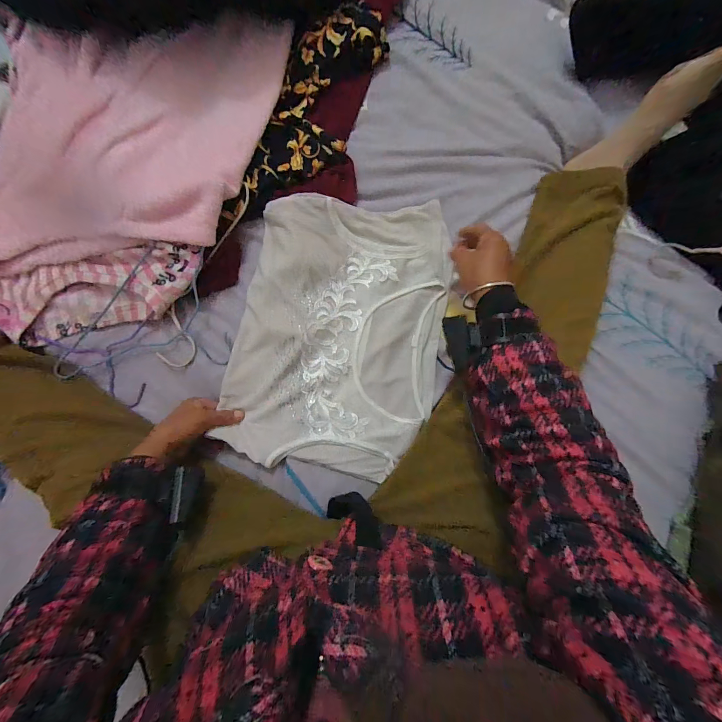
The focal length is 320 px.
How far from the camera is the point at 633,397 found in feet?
1.53

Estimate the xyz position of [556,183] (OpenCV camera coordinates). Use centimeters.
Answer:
(31.1, -28.4, 51.3)

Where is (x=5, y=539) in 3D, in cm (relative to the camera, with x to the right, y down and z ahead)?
(-53.2, 26.8, 48.2)

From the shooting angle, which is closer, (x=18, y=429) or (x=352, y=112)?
(x=18, y=429)

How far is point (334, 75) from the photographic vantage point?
55.2cm

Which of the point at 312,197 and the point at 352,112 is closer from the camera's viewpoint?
the point at 312,197

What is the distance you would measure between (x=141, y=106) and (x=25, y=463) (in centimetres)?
56.7

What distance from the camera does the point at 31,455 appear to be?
0.44m

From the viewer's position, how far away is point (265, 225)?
0.52 metres

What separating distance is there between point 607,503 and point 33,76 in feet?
3.32

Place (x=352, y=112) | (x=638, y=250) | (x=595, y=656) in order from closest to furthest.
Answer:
(x=595, y=656)
(x=638, y=250)
(x=352, y=112)

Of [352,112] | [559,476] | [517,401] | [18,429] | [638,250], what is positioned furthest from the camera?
[352,112]

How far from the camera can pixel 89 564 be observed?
0.30 meters

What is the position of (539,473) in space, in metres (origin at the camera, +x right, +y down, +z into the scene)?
(0.166, 0.104, 0.298)

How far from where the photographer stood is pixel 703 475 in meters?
0.43

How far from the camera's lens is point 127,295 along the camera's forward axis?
48.6cm

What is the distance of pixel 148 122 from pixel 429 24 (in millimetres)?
507

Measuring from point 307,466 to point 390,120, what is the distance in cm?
58.5

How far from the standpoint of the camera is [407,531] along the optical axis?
38.7 cm

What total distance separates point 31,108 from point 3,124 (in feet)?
0.16

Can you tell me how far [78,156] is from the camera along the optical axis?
1.589 feet

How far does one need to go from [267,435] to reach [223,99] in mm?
560
